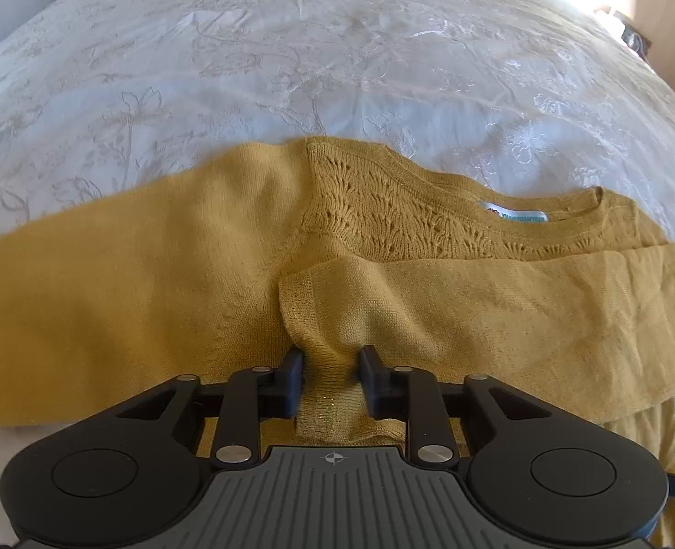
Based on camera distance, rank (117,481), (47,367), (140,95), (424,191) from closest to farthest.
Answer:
(117,481) < (47,367) < (424,191) < (140,95)

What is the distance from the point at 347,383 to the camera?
5.27 inches

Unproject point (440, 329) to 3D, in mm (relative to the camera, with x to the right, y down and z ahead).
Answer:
(50, 27, 158)

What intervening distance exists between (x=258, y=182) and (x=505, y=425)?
17.1cm

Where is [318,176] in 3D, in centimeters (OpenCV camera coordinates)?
(-1.1, -5.7, 19.4)

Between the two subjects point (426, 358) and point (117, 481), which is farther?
point (426, 358)

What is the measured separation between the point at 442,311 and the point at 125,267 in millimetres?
167

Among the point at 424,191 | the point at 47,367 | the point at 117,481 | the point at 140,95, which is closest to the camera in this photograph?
the point at 117,481

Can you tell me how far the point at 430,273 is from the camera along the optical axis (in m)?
0.171

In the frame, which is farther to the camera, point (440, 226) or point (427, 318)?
point (440, 226)

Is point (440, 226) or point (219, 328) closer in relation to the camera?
point (219, 328)

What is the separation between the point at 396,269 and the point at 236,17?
368 mm

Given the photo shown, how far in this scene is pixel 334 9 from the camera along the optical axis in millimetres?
342

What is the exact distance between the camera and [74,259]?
15.2 centimetres

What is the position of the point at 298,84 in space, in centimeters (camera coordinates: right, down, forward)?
(-3.1, -15.0, 23.8)

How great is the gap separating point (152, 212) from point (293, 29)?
0.876 feet

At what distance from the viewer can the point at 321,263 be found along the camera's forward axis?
0.551ft

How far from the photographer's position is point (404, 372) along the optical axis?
0.104 metres

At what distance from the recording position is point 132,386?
0.434 ft

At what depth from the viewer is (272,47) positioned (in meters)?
0.271

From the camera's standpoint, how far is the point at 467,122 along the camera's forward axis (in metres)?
0.239

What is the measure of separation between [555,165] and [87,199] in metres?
0.354

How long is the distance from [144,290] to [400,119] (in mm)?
204
